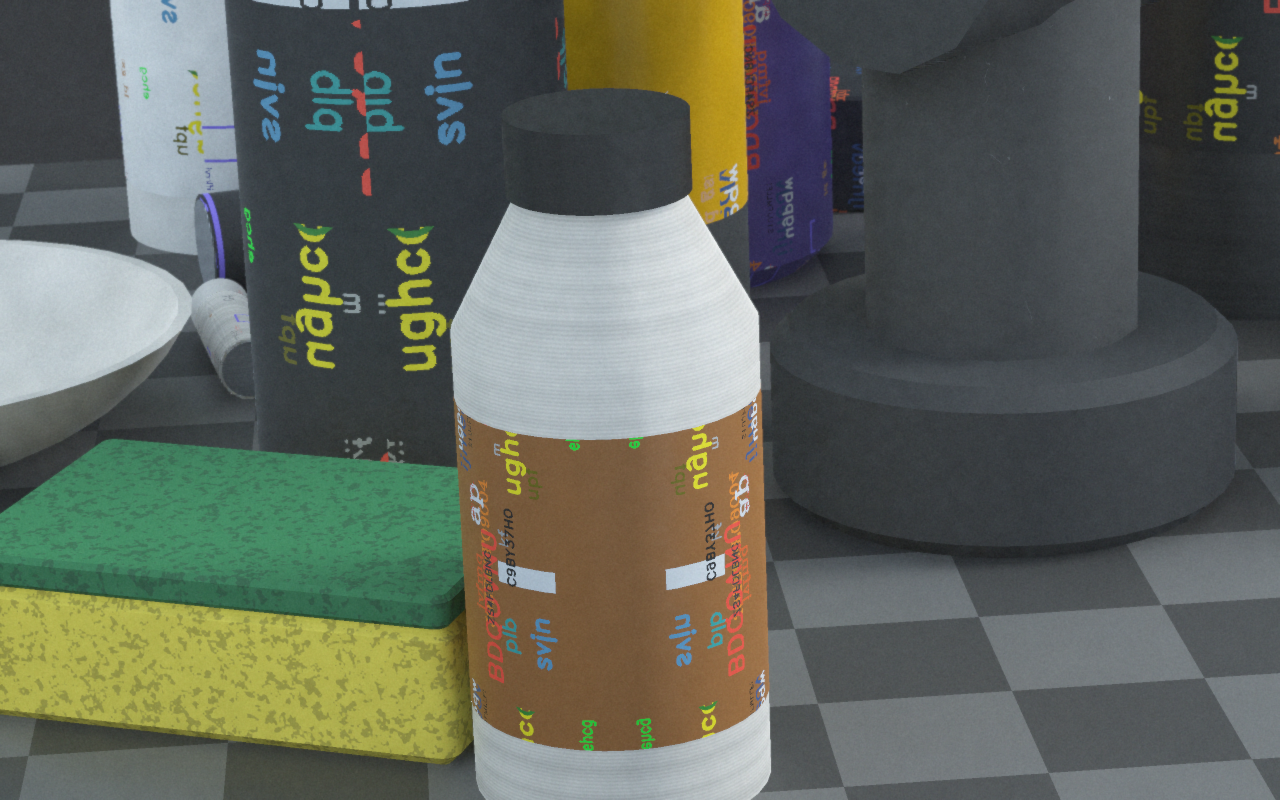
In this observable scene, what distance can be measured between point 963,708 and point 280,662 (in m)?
0.119

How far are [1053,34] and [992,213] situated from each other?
36 mm

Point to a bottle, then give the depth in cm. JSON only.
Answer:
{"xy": [611, 471], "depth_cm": 54.4}

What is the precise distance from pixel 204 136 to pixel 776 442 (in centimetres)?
23.8

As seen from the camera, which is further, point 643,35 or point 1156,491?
point 643,35

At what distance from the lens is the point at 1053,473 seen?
664mm

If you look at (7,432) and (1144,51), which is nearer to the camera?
(7,432)

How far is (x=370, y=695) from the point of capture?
23.26 inches

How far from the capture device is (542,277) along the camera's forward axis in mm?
543

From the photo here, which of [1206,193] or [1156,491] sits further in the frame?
[1206,193]

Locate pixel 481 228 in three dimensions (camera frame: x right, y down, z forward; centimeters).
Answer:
(-3.0, -3.3, 66.6)

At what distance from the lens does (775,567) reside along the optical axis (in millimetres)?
673

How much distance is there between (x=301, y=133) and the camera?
2.167 feet

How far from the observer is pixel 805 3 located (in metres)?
0.666

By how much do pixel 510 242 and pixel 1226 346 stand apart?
0.195 m

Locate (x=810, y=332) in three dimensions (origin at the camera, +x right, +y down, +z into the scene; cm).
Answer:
(3.4, -1.4, 69.9)

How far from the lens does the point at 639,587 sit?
55.1 cm

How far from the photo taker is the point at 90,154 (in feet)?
4.370
